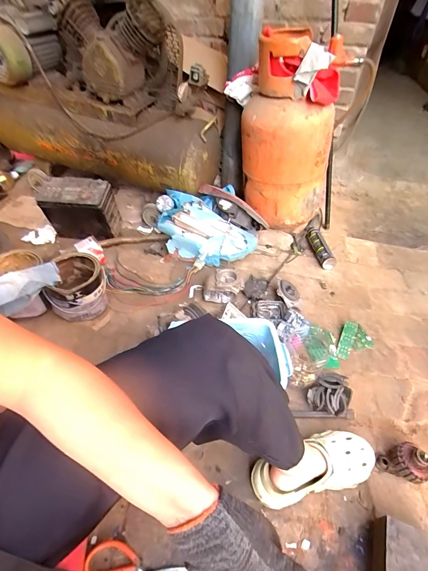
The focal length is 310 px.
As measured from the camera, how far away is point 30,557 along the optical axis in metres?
0.356

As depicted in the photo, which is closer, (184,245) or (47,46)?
(184,245)

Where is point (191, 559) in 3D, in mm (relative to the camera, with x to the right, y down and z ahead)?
(-21, 248, 281)

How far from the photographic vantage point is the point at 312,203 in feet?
3.768

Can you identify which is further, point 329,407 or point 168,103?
point 168,103

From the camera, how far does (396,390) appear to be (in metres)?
0.817

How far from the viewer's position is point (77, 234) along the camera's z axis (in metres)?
1.189

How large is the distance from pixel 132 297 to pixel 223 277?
0.313 m

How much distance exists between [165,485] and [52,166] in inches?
59.42

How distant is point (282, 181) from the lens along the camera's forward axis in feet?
3.606

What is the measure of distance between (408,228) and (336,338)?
0.646 metres

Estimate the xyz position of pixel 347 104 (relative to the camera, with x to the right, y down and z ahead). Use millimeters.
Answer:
(541, -734, 1257)

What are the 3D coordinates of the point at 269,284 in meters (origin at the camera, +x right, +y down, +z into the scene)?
(0.186, -0.003, 1.040)

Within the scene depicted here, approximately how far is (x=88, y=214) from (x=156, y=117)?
1.486ft

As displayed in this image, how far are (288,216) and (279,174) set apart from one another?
17.4cm

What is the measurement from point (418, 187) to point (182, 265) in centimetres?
106.3

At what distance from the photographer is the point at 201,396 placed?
1.216 ft

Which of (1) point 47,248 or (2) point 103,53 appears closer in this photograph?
(2) point 103,53

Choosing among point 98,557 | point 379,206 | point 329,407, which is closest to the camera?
point 98,557

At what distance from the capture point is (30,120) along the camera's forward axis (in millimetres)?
1201

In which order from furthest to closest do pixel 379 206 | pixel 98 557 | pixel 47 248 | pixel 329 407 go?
pixel 379 206, pixel 47 248, pixel 329 407, pixel 98 557

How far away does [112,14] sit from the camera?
3.482 feet

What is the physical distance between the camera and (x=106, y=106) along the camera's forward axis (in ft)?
3.740
